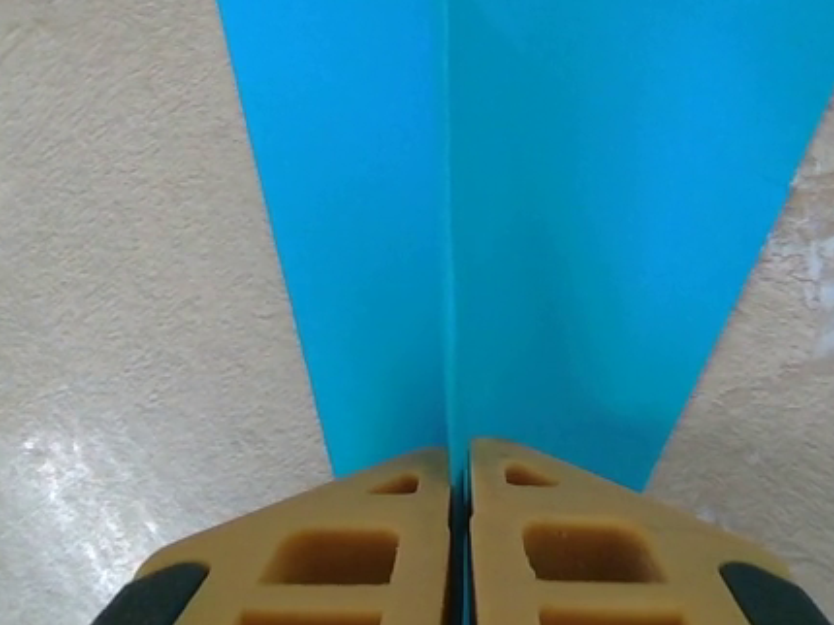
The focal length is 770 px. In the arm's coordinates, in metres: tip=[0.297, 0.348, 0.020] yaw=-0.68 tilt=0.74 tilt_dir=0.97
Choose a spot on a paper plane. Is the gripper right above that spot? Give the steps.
Paper plane: pixel (600, 90)
Going straight down, the gripper lands at: (468, 473)
Error right in the picture: about 0.019 m
Error up in the picture: about 0.051 m
Picture right, in the arm's axes = (cos(yaw), sin(yaw)) = (cos(-0.68), sin(-0.68)) = (0.778, -0.629)
Picture up, in the arm's axes = (-sin(yaw), cos(yaw)) = (0.629, 0.778)
Move = error right * picture right + error up * picture up = 0.019 * (0.778, -0.629) + 0.051 * (0.629, 0.778) = (0.047, 0.028) m
New position = tip + move = (0.297, 0.348) + (0.047, 0.028) = (0.344, 0.376) m
Distance to move = sqrt(0.047^2 + 0.028^2) = 0.055 m
Lined up (within 0.02 m)? 0.055 >= 0.02, so no
